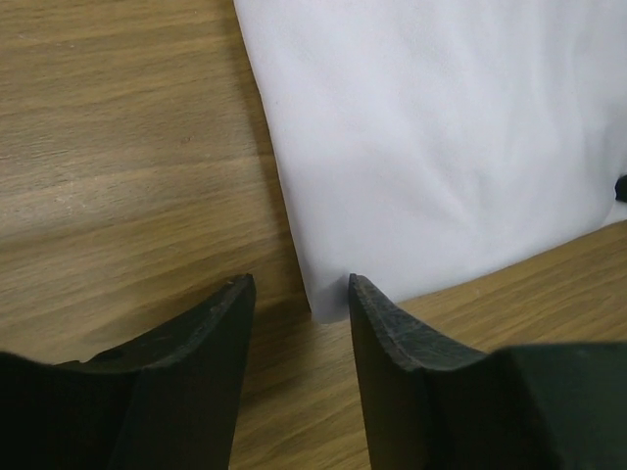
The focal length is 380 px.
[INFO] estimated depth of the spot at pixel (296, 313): 160 mm
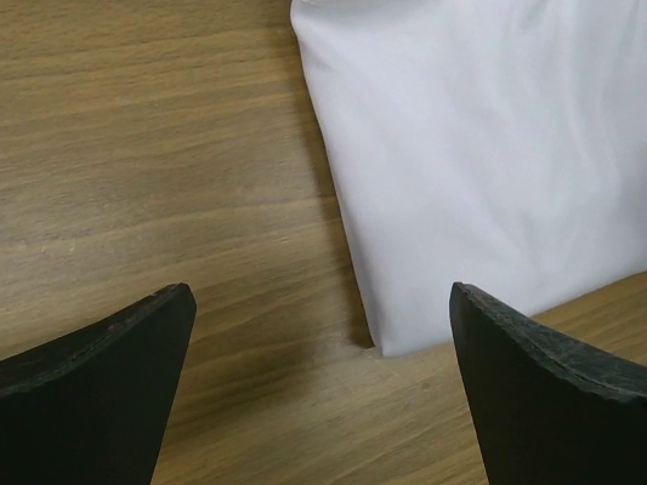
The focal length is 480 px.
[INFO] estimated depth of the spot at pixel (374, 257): 196 mm
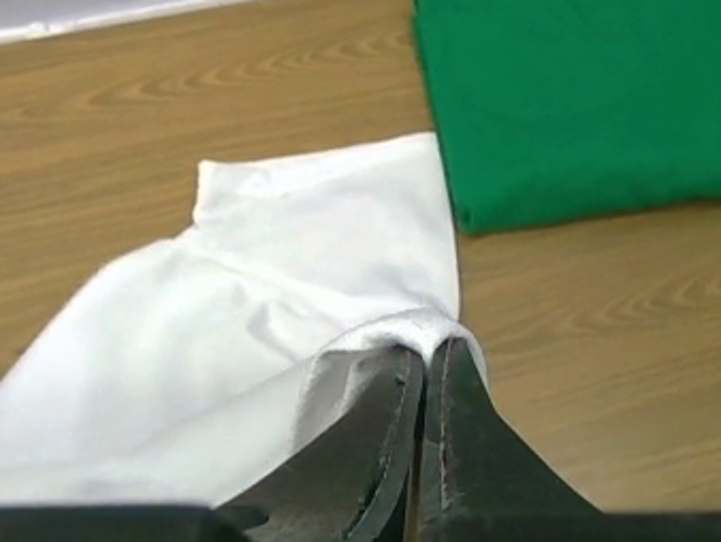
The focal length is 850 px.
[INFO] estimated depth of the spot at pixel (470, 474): 85 mm
